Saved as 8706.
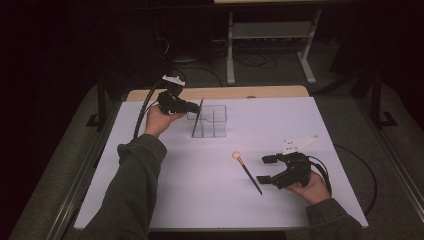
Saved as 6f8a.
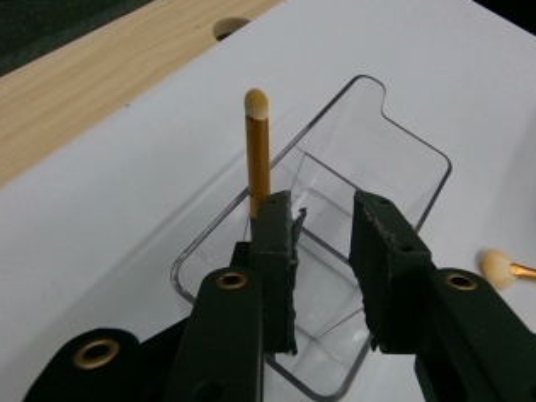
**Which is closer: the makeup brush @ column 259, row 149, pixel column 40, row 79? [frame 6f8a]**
The makeup brush @ column 259, row 149.

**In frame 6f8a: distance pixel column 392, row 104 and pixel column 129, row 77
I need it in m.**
Approximately 0.22 meters.

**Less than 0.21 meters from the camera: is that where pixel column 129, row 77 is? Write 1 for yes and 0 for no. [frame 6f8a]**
0

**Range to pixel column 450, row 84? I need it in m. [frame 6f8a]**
Approximately 0.34 meters.

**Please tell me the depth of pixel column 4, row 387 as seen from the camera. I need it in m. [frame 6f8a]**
Approximately 0.18 meters.

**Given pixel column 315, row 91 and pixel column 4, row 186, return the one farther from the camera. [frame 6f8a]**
Pixel column 315, row 91.

